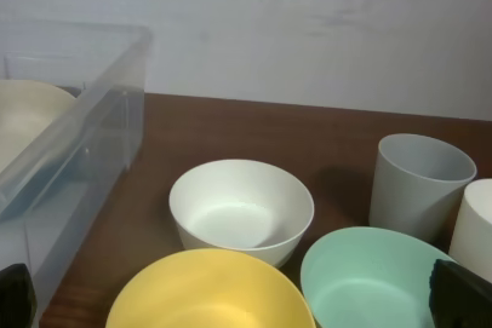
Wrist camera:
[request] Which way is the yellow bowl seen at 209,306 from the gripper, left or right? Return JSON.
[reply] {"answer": "left"}
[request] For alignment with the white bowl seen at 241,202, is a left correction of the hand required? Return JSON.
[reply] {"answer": false}
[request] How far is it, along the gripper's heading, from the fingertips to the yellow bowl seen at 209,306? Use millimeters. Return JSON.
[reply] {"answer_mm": 133}
